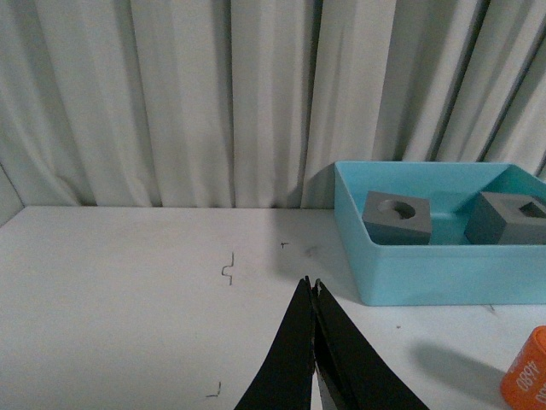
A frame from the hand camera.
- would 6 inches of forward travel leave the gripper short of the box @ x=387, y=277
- yes
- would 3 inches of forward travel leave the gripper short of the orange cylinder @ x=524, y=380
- yes
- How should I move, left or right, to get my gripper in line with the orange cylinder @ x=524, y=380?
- right
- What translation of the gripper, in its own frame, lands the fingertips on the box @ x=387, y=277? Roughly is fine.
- 13 centimetres to the right / 20 centimetres down / 23 centimetres forward
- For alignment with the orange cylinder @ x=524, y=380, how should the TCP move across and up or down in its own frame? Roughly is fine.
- 22 centimetres to the right / 22 centimetres down
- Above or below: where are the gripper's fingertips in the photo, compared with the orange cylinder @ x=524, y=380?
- above
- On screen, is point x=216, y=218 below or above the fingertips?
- above
